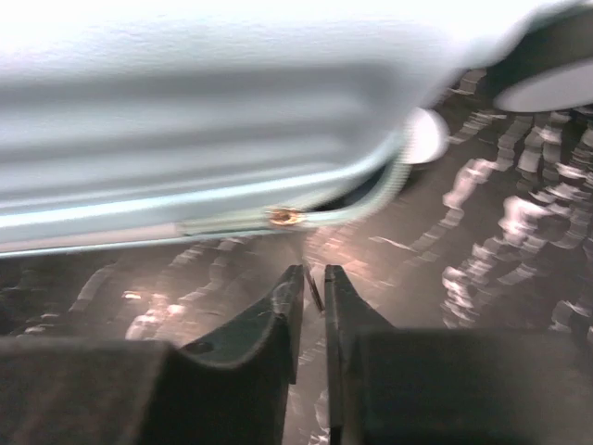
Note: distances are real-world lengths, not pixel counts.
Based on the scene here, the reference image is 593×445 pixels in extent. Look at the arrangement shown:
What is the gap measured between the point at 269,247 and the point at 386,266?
0.092 meters

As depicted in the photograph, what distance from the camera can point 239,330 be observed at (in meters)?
0.088

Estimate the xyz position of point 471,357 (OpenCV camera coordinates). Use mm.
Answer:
(14, 11, 31)

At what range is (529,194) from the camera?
0.319 metres

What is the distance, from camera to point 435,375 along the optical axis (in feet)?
0.107

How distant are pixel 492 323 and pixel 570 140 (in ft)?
0.564

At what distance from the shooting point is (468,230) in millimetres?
314

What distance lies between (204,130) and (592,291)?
355mm

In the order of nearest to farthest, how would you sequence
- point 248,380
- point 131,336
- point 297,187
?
point 248,380, point 297,187, point 131,336

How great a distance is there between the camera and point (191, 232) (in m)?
0.186

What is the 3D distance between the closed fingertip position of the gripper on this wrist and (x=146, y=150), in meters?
0.069

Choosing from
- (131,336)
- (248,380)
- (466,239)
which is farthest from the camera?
(466,239)

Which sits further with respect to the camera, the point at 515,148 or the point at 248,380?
the point at 515,148

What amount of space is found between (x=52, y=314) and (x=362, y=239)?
22.4 cm

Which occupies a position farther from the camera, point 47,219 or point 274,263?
point 274,263

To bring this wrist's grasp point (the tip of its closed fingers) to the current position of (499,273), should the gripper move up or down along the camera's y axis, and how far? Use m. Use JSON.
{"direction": "down", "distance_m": 0.023}

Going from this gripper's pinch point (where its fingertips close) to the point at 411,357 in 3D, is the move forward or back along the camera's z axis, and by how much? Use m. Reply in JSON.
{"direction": "back", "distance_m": 0.111}

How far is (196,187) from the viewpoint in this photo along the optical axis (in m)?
0.160

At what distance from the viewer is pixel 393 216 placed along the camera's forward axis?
0.310 m

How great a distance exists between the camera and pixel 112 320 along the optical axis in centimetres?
29.1

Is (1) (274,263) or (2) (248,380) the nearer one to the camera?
(2) (248,380)

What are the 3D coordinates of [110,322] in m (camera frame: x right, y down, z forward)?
(-0.129, 0.070, 0.291)

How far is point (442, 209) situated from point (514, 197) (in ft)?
0.215

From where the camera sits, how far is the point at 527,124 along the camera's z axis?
32.2 centimetres

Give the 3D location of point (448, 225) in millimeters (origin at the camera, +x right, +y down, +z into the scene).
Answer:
(123, 3, 313)

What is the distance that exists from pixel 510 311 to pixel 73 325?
1.081 ft

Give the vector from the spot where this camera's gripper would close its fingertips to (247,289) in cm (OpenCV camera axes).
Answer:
(-4.1, 3.0, 15.0)
